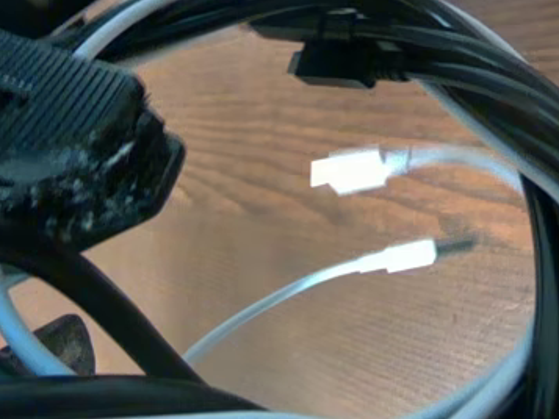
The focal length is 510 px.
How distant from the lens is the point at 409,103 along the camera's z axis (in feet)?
0.886

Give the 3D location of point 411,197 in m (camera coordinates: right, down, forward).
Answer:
(0.070, -0.006, 0.263)

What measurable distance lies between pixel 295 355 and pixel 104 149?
0.895 feet

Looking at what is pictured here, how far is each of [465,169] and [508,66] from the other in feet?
0.552

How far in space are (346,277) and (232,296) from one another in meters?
0.113

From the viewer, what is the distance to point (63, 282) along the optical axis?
0.074 m

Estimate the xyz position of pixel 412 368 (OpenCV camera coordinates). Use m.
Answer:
(0.067, 0.079, 0.252)

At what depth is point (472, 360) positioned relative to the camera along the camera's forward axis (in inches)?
8.94

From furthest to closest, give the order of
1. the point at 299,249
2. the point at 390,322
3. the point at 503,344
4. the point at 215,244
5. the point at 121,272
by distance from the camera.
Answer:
the point at 121,272
the point at 215,244
the point at 299,249
the point at 390,322
the point at 503,344

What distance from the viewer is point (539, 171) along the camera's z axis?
7.9 cm

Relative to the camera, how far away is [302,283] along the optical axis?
315 millimetres

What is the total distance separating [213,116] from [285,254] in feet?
0.493

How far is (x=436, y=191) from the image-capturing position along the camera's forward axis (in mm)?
251

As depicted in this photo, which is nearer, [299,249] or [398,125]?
[398,125]

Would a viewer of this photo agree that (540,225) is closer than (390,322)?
Yes

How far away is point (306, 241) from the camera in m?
0.322

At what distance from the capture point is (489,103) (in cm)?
8.2

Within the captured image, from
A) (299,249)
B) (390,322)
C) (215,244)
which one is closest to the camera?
(390,322)

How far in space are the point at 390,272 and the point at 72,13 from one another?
19.0 centimetres

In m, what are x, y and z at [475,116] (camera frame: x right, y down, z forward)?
(0.034, -0.016, 0.084)

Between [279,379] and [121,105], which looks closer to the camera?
[121,105]

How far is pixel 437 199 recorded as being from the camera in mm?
250

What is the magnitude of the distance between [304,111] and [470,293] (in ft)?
0.541
